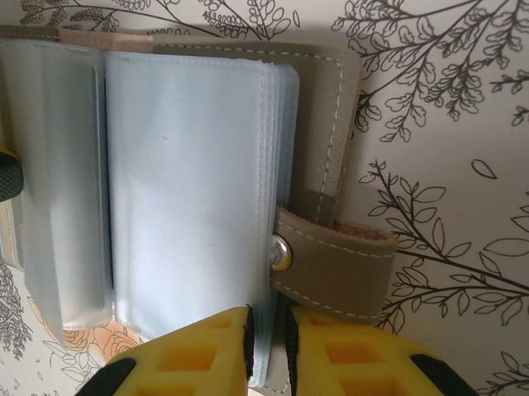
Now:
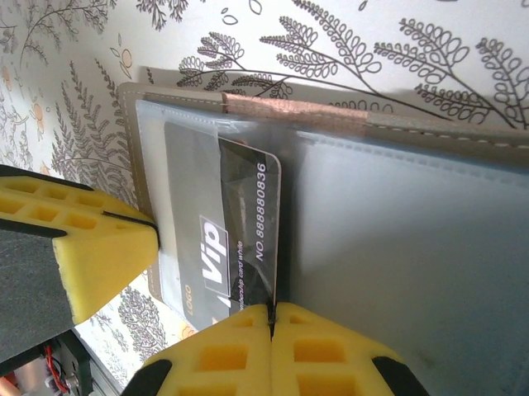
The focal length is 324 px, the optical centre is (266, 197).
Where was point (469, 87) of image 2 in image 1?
[235, 12]
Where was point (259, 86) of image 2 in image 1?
[92, 20]
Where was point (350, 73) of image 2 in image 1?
[160, 5]
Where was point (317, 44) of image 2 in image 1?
out of view
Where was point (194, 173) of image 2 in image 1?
[29, 99]
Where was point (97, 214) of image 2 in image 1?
out of view
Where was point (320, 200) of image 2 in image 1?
[132, 108]
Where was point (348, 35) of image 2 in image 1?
out of view
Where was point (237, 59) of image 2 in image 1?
out of view
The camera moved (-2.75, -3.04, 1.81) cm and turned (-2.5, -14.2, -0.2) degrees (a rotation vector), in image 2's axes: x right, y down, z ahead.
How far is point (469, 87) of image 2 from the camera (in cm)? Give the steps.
In image 1: (235, 12)
Lens distortion: small
Corrected for the turn = (235, 12) rotated by (2.5, 14.2, 0.2) degrees = (317, -9)
Parallax in x = 317 - 469 = -152 px
Pixels from centre = 317 - 266 = 51 px
Depth = (focal length * move right - pixels from centre * move ahead) / parallax = (324 * (-2.75) - 51 * 1.81) / (-152) = (-891 - 92.31) / (-152) = -983.31 / (-152) = 6.5 cm
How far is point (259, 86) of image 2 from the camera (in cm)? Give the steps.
In image 1: (92, 20)
Lens distortion: small
Corrected for the turn = (92, 20) rotated by (2.5, 14.2, 0.2) degrees = (183, 18)
Parallax in x = 183 - 259 = -76 px
Pixels from centre = 183 - 266 = -83 px
Depth = (focal length * move right - pixels from centre * move ahead) / parallax = (324 * (-2.75) - (-83) * 1.81) / (-76) = (-891 - (-150.23)) / (-76) = -740.77 / (-76) = 9.7 cm
